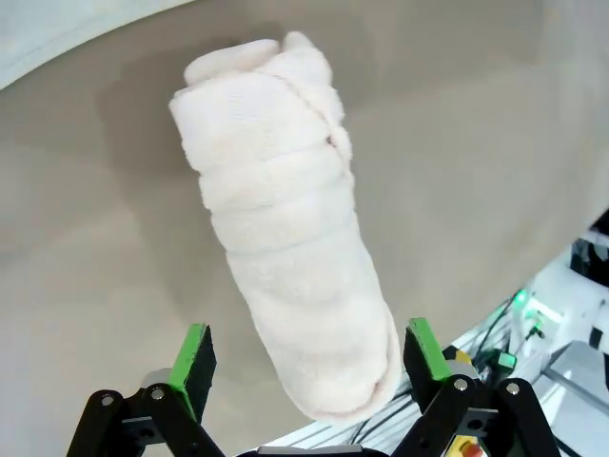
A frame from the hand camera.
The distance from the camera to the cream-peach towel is 6 inches.
